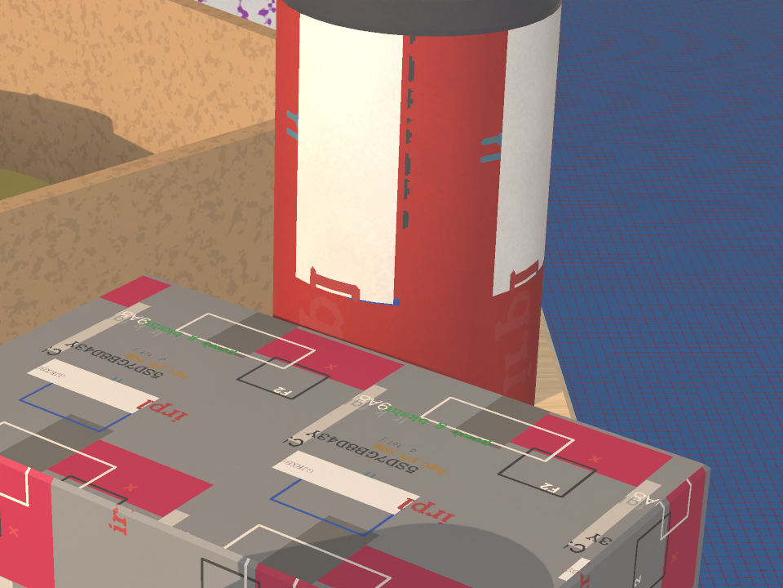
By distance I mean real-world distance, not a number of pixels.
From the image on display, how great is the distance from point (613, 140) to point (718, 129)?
0.514ft

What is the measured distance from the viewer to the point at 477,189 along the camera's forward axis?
0.393 m

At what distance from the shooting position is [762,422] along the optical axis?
2.158 metres

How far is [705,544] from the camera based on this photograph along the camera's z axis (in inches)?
76.52

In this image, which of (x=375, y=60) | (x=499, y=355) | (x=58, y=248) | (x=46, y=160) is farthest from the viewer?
(x=46, y=160)

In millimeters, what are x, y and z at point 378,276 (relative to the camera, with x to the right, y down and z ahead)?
(-2, -3, 398)

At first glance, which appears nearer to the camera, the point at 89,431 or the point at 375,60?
the point at 89,431

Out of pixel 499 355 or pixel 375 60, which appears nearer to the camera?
pixel 375 60

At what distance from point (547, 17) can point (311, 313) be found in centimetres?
7.1

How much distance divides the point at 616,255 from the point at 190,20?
6.511ft

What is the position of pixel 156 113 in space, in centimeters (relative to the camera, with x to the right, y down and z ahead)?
(-6.4, -4.9, 58.6)

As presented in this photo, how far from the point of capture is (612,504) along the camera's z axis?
1.113 ft

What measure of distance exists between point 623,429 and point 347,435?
1.799 meters

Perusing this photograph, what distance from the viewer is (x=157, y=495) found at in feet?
1.106

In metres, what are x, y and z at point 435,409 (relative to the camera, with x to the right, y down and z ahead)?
(0.007, 0.020, 0.366)

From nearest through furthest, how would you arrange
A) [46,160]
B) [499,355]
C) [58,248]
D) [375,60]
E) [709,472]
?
[709,472] → [375,60] → [499,355] → [58,248] → [46,160]

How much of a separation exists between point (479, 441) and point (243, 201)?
14.4cm

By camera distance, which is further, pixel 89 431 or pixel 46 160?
pixel 46 160

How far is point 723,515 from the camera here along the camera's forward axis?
1990 millimetres

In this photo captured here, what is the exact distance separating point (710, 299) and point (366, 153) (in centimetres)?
206.4

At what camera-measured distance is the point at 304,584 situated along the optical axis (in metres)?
0.316

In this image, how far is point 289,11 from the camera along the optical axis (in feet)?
1.283

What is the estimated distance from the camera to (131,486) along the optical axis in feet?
1.113
